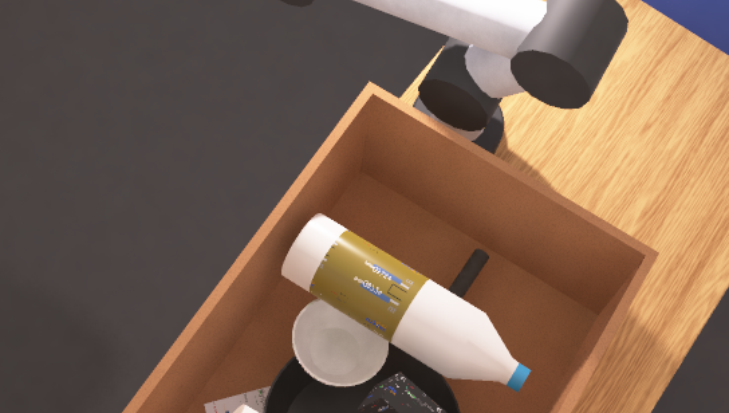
**camera to the bowl at (337, 346) distance pls
I need it in meters.**
1.44 m

**what depth is the bottle at (400, 305) at
I need it in meters.**
1.35 m

**Is the surface at (408, 128) at less than 1.1 m from the camera? Reply YES or NO.**
NO

**What's the distance from my viewpoint to the surface at (544, 28)? I need it in meters.**
1.30 m

**Okay, the surface at (583, 268) versus the surface at (48, 130): which one's closer to the camera?**
The surface at (583, 268)

**Measure the bottle at (400, 305) to the bowl at (337, 346), straight line. I need it in meters.**
0.13 m

**How far back from the lens is the surface at (131, 0)? I need it in meters.**
2.72 m

**If you stretched a string from the surface at (583, 268) straight to the surface at (458, 115), how long would it be? I need it in meters.**
0.25 m

